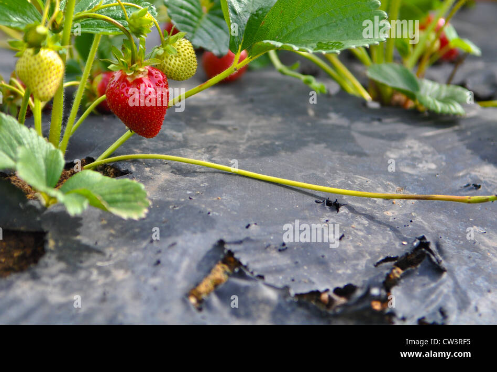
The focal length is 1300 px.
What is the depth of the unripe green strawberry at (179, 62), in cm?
67.5
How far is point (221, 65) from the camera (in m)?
0.864
